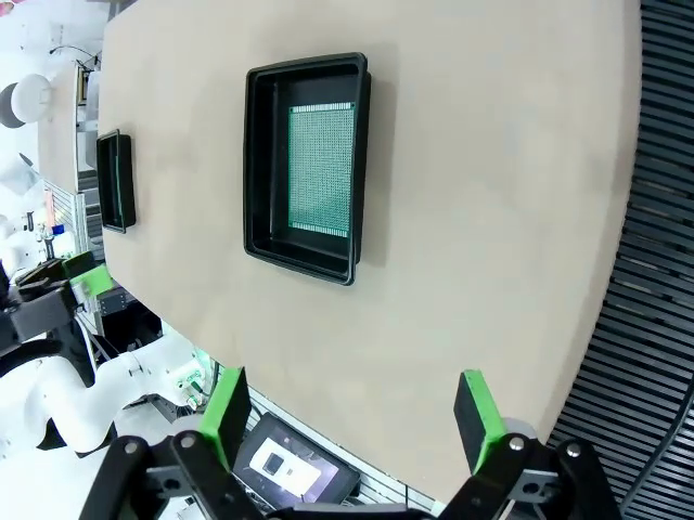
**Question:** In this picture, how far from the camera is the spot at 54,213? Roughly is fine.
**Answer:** roughly 179 cm

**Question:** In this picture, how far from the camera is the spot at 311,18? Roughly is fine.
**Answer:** roughly 31 cm

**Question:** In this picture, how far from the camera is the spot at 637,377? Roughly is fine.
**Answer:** roughly 20 cm

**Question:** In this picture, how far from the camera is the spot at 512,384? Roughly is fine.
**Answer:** roughly 28 cm

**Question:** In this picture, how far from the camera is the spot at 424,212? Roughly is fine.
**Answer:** roughly 30 cm

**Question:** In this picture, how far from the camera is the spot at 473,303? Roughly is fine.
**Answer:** roughly 29 cm

